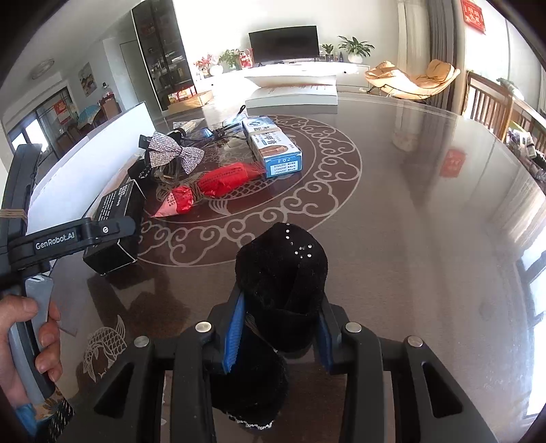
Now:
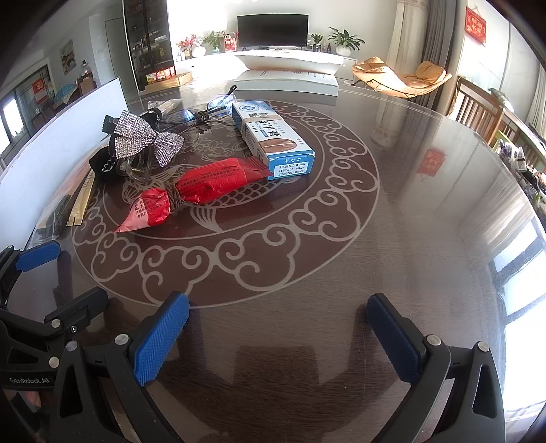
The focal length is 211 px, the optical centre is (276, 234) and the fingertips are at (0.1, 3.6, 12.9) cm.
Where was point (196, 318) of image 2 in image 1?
[207, 272]
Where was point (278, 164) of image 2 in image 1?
[273, 164]
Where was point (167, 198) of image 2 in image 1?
[190, 192]
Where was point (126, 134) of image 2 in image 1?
[158, 148]
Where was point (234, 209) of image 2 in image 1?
[241, 199]
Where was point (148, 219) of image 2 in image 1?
[176, 207]
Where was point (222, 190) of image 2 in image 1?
[230, 185]
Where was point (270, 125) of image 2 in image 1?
[270, 135]
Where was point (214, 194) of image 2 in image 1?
[225, 188]
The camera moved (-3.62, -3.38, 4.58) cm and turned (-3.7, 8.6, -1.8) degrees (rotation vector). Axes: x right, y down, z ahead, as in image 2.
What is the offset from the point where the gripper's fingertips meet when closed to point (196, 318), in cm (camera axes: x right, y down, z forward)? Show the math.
Match in image 1: (207, 272)
Lens distortion: too large to triangulate
Depth ≈ 12.0 cm
Right of the camera ≈ -5.1 cm
Down from the camera ≈ 5.4 cm
Offset = (right, down, depth) − fingertips = (-5.1, 5.4, 12.0) − (0.1, 3.6, 12.9) = (-5.2, 1.8, -0.9) cm
Is that point where the fingertips would close? no
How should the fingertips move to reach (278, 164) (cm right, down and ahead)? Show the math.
Match in image 1: (273, 164)
Lens distortion: small
Corrected for the turn = (273, 164) rotated by (3.7, -8.6, 1.8) degrees = (243, 147)
Disparity in x = 243 − 278 = -35 px
Pixels from centre = 243 − 276 = -33 px
Depth = (focal length × move right − pixels from centre × move ahead) / disparity = (211 × (-3.62) − (-33) × 4.58) / (-35) = (-763.82 − (-151.14)) / (-35) = -612.68 / (-35) = 17.5 cm
Right of the camera ≈ 0.2 cm
Down from the camera ≈ -6.1 cm
Offset = (right, down, depth) − fingertips = (0.2, -6.1, 17.5) − (0.1, 3.6, 12.9) = (0.1, -9.7, 4.6) cm
Is that point where the fingertips would close? no
